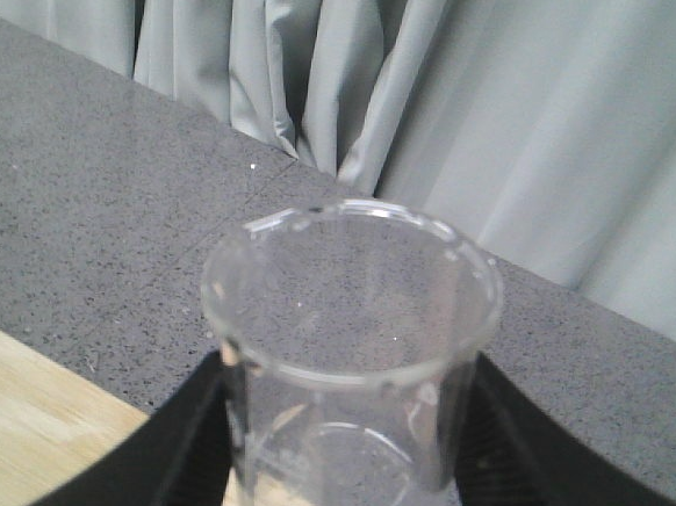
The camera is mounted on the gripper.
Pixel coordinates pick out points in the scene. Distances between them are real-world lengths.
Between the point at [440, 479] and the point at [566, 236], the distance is 44.1 centimetres.
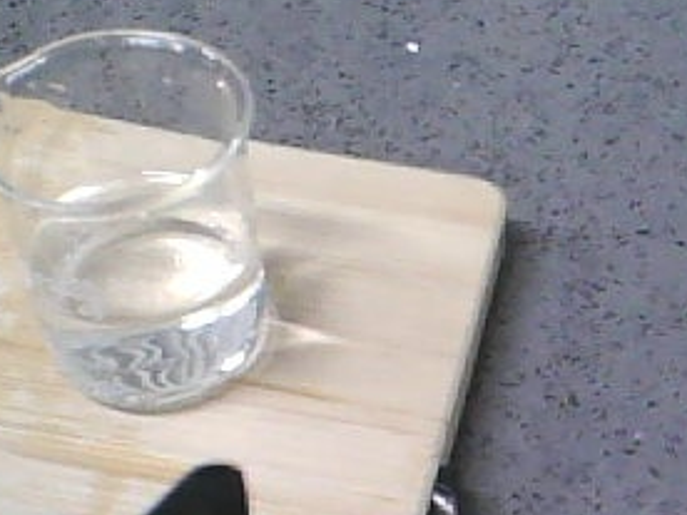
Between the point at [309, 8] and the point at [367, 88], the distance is 4.3 centimetres.
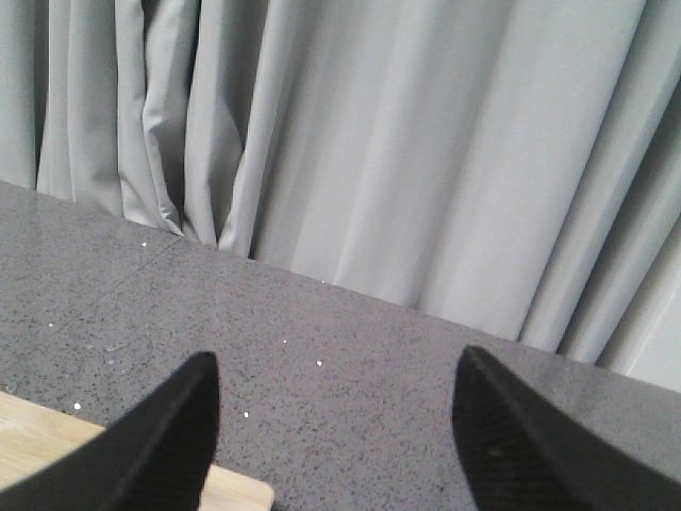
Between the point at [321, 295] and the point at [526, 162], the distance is 27.1 centimetres.
